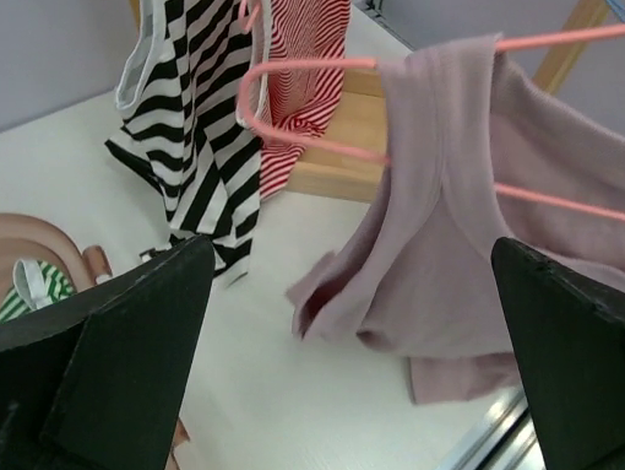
In this image, the cloth at (436, 222) sits on the gripper's right.
The approach depth from the fingertips to the cloth at (436, 222) is about 70 mm.
